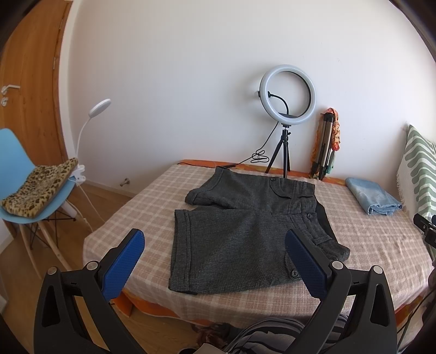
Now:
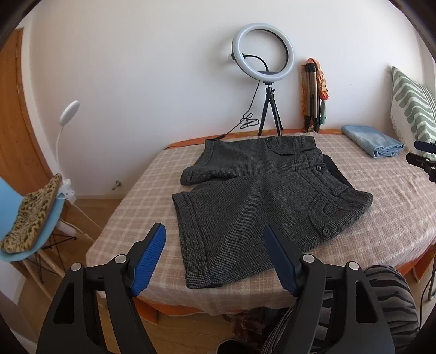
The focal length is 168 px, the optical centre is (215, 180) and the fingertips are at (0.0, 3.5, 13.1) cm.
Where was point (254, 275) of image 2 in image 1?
[224, 293]
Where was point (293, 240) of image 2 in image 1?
[264, 273]
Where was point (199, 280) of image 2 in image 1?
[179, 285]
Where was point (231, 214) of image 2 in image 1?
[220, 239]
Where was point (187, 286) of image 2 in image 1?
[168, 287]
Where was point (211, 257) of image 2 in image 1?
[194, 270]
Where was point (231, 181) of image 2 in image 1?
[228, 211]
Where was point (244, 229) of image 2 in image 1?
[227, 254]
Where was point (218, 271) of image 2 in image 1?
[196, 282]
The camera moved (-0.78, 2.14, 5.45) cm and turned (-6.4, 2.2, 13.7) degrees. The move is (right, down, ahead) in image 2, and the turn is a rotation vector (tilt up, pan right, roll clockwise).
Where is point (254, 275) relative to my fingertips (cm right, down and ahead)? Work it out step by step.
Same point in image 1: (224, 293)
Lens distortion: too large to triangulate
Estimated depth ≈ 22.2 cm
Right of the camera ≈ 5.9 cm
Down from the camera ≈ 14.5 cm
From the fingertips = (right, down, depth) − fingertips = (5.9, 14.5, 22.2) − (0.0, 3.5, 13.1) = (5.9, 11.0, 9.1) cm
Between the fingers? no
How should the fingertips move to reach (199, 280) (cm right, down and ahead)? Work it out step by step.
Same point in image 1: (179, 285)
Lens distortion: too large to triangulate
Estimated depth ≈ 20.7 cm
Right of the camera ≈ -2.2 cm
Down from the camera ≈ 14.2 cm
From the fingertips = (right, down, depth) − fingertips = (-2.2, 14.2, 20.7) − (0.0, 3.5, 13.1) = (-2.2, 10.7, 7.6) cm
Between the fingers? no
